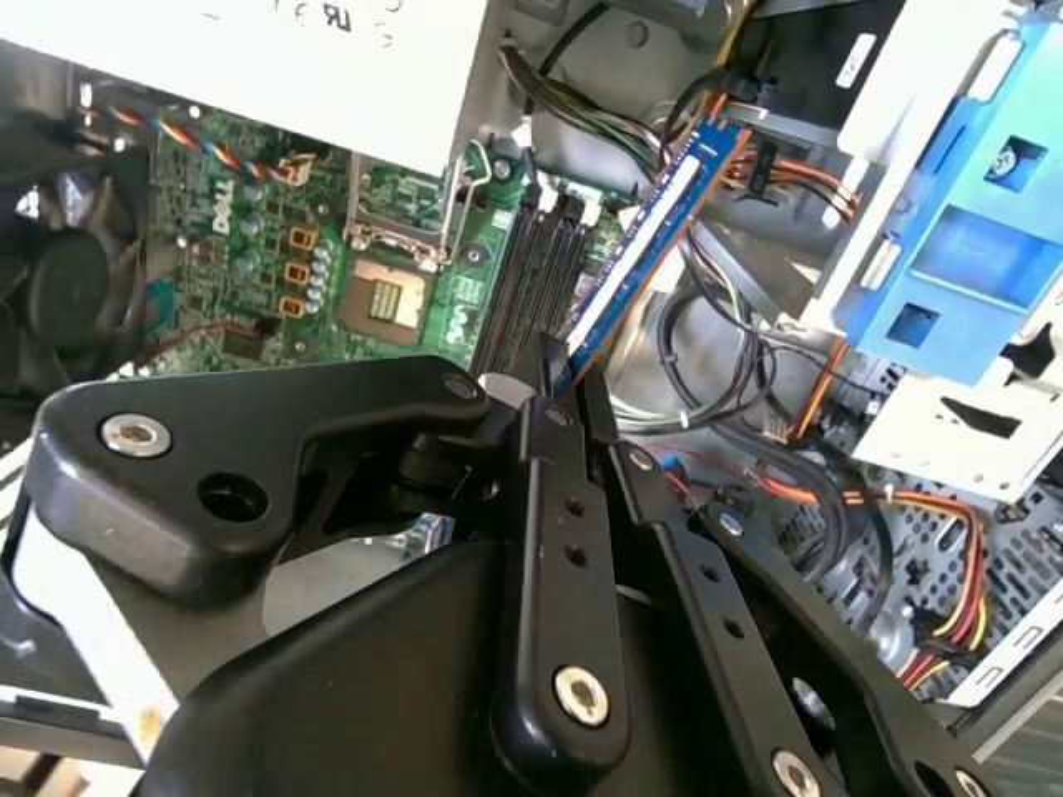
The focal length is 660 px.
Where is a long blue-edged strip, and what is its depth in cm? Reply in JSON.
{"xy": [715, 141], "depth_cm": 13.5}
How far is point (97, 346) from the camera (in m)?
0.265
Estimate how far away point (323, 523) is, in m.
0.095
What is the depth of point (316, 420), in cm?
8.5
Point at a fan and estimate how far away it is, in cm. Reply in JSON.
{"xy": [72, 198], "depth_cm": 22.2}
